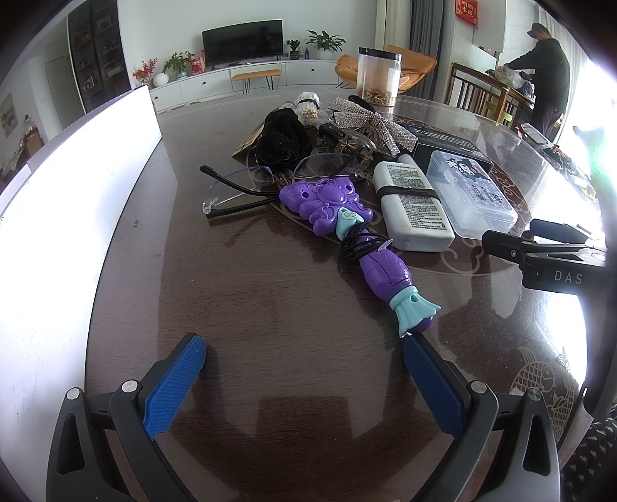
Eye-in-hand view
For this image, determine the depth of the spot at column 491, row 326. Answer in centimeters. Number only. 12.3
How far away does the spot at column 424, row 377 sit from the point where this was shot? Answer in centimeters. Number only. 8.7
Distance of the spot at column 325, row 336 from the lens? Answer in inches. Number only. 4.9
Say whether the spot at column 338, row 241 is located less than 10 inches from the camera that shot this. yep
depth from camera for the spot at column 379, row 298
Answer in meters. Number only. 0.138
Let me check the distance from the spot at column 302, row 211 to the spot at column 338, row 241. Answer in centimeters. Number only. 3.2
